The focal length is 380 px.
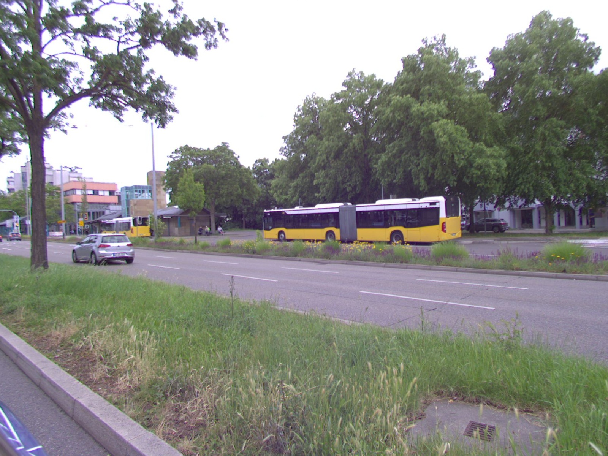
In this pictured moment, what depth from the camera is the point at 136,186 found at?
68475 millimetres

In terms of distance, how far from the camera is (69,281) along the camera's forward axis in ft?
29.7

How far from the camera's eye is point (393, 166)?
2804 cm

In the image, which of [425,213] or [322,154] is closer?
[425,213]

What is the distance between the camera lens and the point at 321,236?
30.5m

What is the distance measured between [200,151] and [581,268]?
161 ft

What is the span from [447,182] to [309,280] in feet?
63.8

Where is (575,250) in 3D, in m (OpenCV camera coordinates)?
(8.68, 0.69, 12.13)

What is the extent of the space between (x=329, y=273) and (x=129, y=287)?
22.9ft

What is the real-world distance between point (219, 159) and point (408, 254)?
39.8 m

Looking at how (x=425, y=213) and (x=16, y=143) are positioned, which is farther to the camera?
(x=425, y=213)

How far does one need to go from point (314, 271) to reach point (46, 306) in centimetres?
928

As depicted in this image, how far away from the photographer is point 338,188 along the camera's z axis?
35916mm

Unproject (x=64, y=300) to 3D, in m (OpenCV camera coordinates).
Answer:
(-4.06, 1.20, 6.43)

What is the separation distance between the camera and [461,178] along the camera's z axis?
94.4 feet

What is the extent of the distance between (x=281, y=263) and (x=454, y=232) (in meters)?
12.1

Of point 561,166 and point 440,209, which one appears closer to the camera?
point 440,209

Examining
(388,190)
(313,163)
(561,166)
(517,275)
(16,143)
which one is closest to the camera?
(517,275)

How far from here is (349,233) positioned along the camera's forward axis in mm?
28442

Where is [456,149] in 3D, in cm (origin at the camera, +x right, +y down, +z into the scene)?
(970, -484, 2405)

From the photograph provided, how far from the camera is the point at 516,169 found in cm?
2723

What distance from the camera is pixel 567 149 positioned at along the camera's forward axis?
80.7ft

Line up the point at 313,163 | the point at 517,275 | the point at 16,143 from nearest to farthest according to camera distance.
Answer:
the point at 517,275 < the point at 16,143 < the point at 313,163
